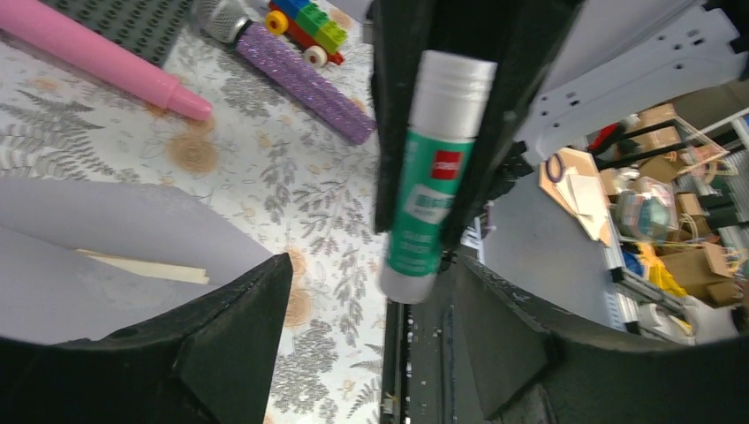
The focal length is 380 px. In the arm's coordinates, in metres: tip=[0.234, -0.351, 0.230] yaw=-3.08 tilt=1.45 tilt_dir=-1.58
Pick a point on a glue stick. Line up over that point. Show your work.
Glue stick: at (428, 176)
Going straight down, the gripper lands at: (370, 263)
Gap right in the picture ≈ -0.012 m (as if seen from straight overhead; perspective puts the point's pixel right of the landing spot)
Gap up in the picture ≈ 0.006 m
Picture right, in the arm's axes = (cos(yaw), sin(yaw)) = (cos(-3.08), sin(-3.08)) = (-0.998, -0.062)
Picture up, in the arm's axes = (-sin(yaw), cos(yaw)) = (0.062, -0.998)
Move = gap right × picture right + gap up × picture up = -0.012 × (-0.998, -0.062) + 0.006 × (0.062, -0.998) = (0.012, -0.005) m
Target = tip + move = (0.234, -0.351) + (0.012, -0.005) = (0.246, -0.356) m
Distance to move = √(0.012² + (-0.005)²) = 0.013 m
Lined up before the move (within 0.02 m)? 0.013 < 0.02, so yes
